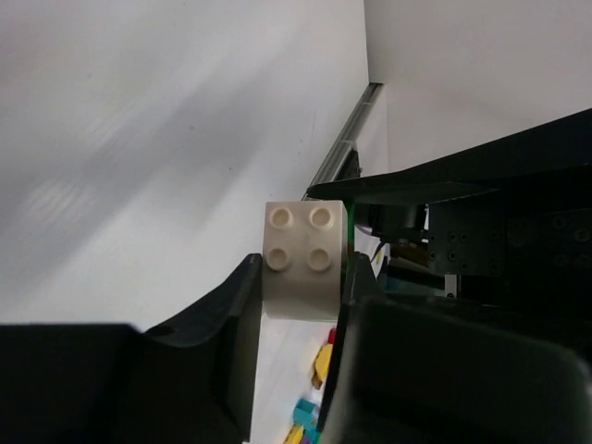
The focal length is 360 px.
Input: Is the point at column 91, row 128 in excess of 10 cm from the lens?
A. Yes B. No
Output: A. Yes
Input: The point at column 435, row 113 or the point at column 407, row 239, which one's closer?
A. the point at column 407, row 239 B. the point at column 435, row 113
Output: A. the point at column 407, row 239
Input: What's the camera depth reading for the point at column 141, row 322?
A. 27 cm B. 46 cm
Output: A. 27 cm
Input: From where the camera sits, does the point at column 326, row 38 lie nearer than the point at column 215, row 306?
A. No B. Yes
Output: A. No
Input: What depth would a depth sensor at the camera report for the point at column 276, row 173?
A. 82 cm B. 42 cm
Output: B. 42 cm
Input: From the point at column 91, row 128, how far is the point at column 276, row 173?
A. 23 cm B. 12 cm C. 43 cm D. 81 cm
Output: A. 23 cm
